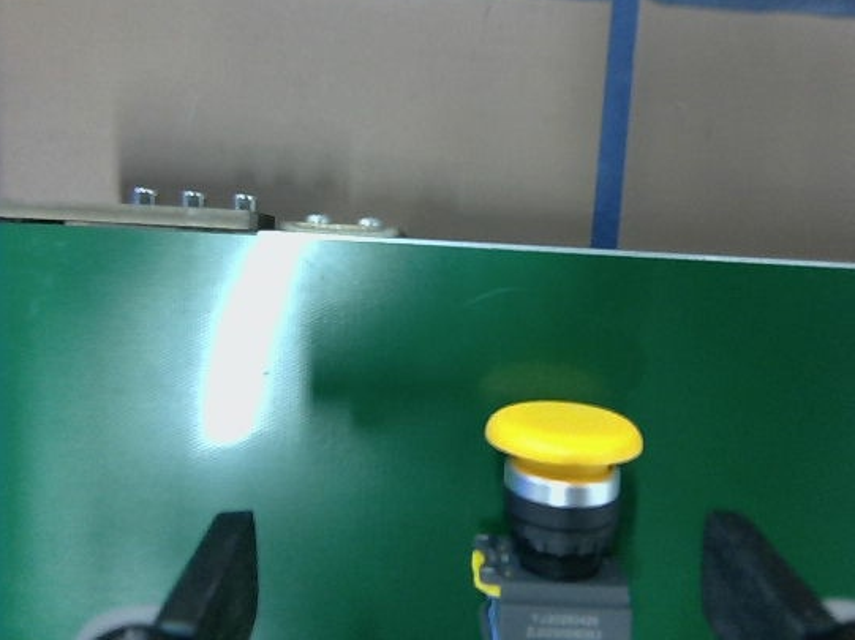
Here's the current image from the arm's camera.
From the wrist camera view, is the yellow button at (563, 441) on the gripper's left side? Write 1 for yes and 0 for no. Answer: 0
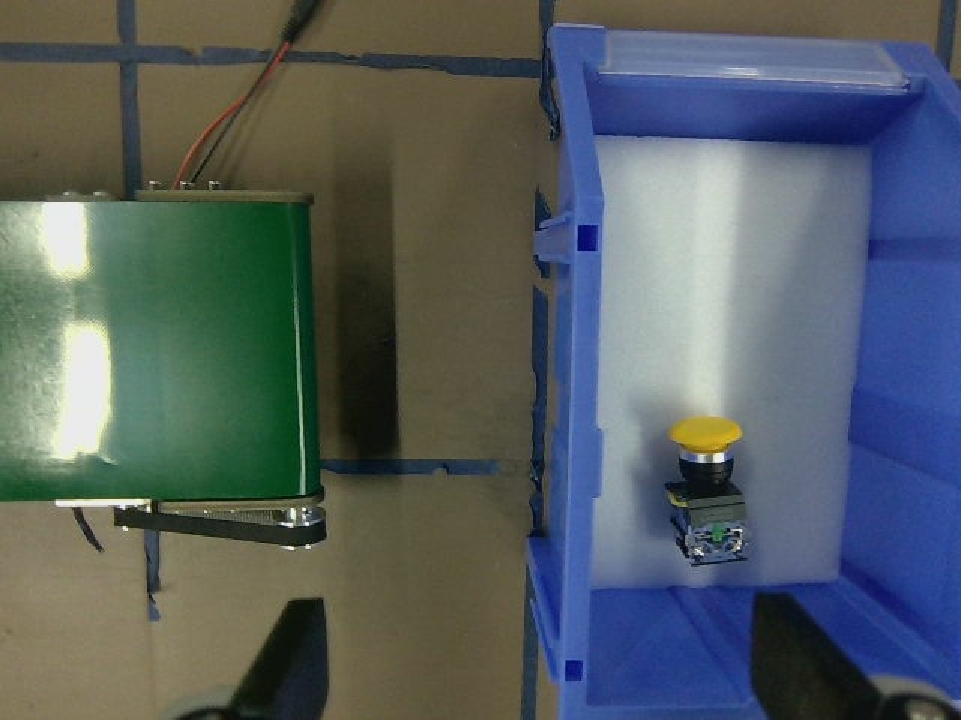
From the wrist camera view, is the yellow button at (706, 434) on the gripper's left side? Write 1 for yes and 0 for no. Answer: 0
